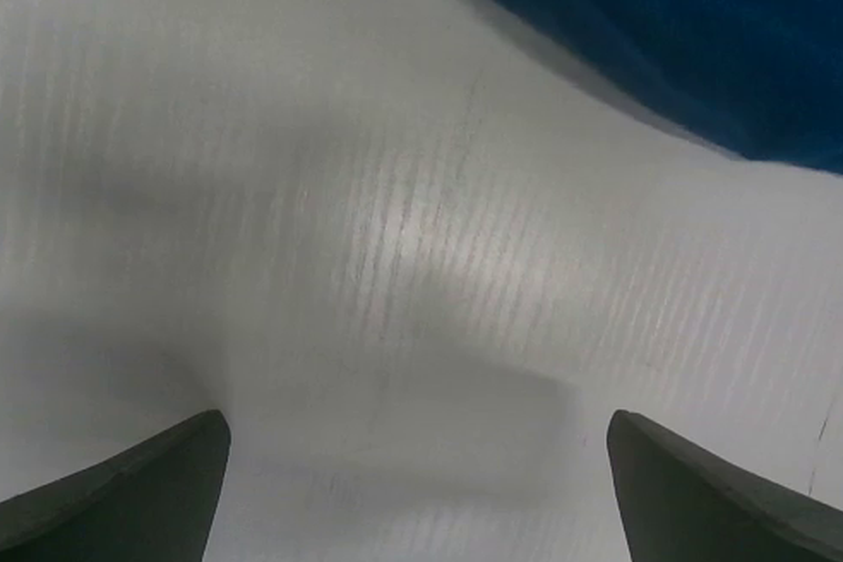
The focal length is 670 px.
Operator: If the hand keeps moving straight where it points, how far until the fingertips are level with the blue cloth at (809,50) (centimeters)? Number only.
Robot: 8.0
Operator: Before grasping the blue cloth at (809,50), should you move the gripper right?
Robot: yes
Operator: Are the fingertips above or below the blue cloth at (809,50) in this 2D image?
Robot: below
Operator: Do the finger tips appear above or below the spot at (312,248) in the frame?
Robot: below
